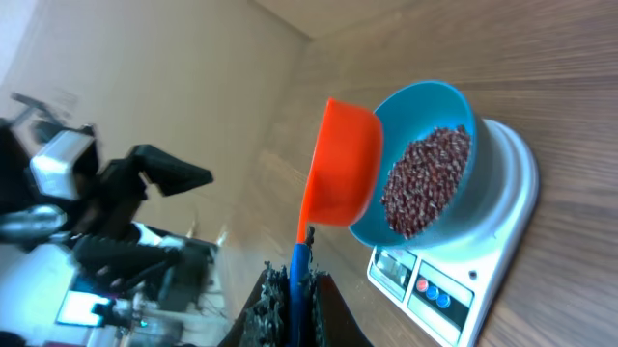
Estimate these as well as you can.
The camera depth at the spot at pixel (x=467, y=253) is 0.288 metres.
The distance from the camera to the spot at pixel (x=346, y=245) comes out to 0.489 metres.
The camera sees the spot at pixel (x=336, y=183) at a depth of 0.134 metres.
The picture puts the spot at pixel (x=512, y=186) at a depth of 0.264 metres.
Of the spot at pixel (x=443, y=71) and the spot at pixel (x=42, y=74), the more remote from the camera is the spot at pixel (x=42, y=74).
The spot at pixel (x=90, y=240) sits 0.251 metres from the camera.
